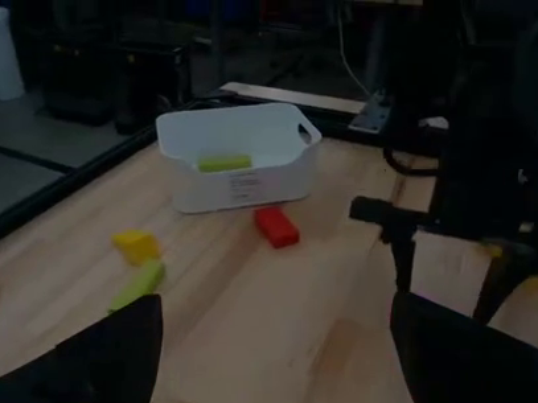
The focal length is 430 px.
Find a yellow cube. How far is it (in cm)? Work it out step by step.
Pixel: (136, 243)
Edges: (121, 252), (155, 239)
Span in the image = sqrt((155 - 121)^2 + (252 - 239)^2) = 36 px
Actual span: about 4.0 cm
Depth = focal length * actual span / span in the image = 430 * 4.0 / 36 = 47.8 cm
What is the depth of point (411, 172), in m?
0.61
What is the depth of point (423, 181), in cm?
59.3
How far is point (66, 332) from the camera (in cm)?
38.7
